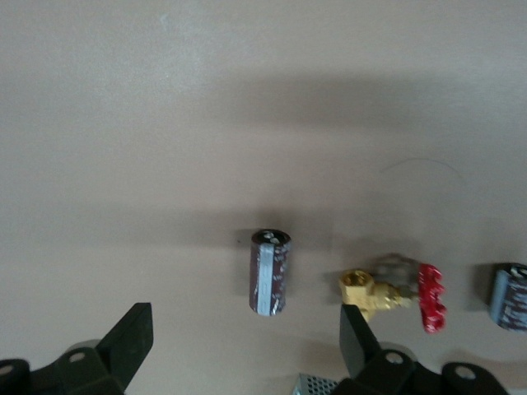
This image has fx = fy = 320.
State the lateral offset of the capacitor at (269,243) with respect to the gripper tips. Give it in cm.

right: 1.3

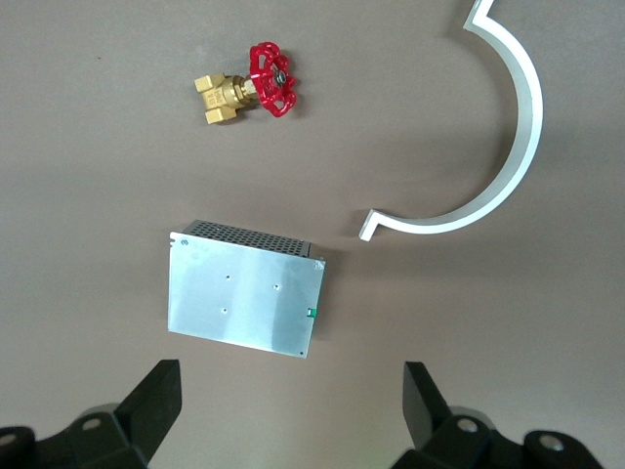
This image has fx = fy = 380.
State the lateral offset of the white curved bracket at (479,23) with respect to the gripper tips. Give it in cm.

right: 12.1

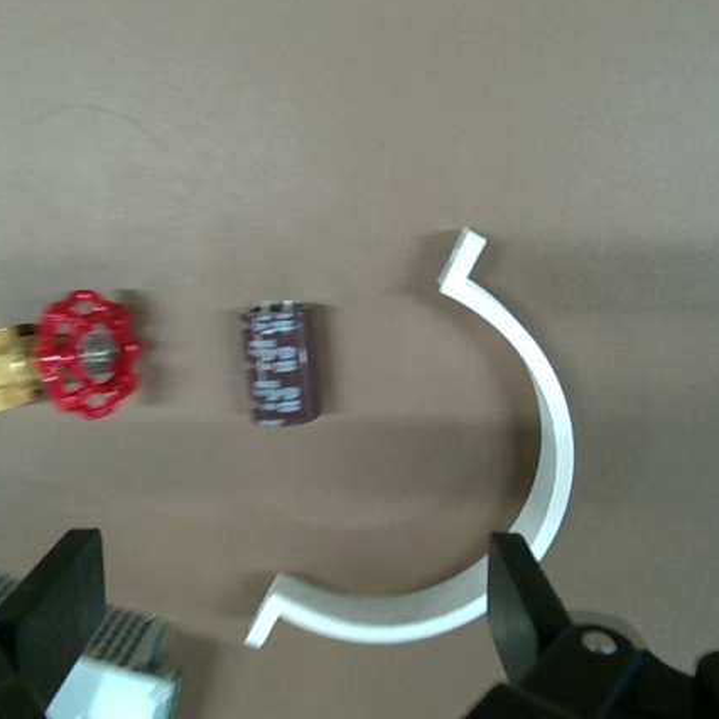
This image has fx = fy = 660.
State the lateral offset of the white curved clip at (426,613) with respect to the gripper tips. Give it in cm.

right: 4.9

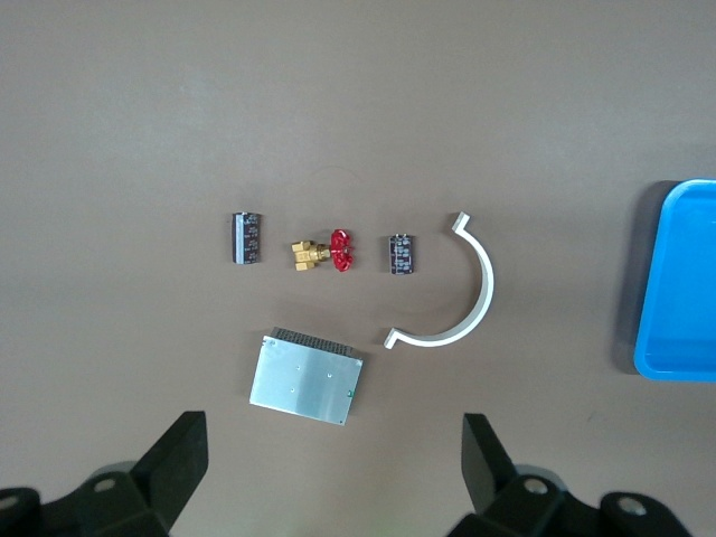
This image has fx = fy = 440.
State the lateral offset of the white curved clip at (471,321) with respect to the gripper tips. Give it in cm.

right: 15.2

